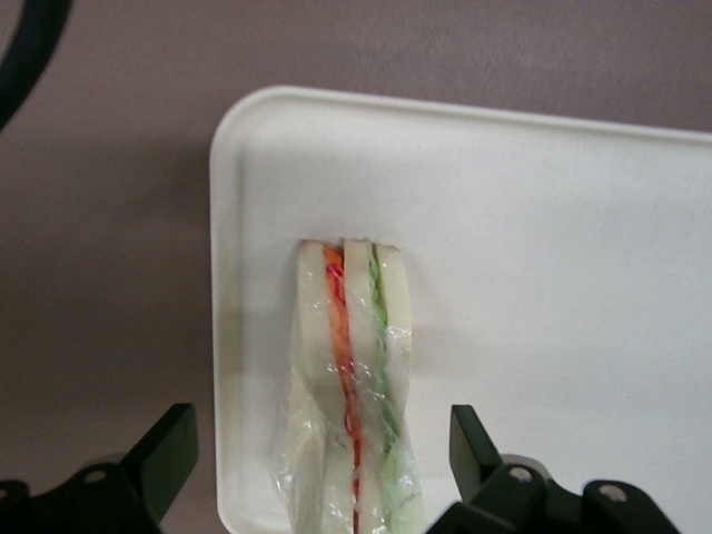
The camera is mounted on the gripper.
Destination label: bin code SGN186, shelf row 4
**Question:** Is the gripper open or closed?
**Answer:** The gripper is open.

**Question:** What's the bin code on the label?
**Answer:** The bin code is SGN186.

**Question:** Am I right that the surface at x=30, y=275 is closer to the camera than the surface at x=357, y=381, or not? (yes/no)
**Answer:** No

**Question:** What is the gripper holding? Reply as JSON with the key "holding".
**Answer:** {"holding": null}

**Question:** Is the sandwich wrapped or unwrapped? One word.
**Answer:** Wrapped

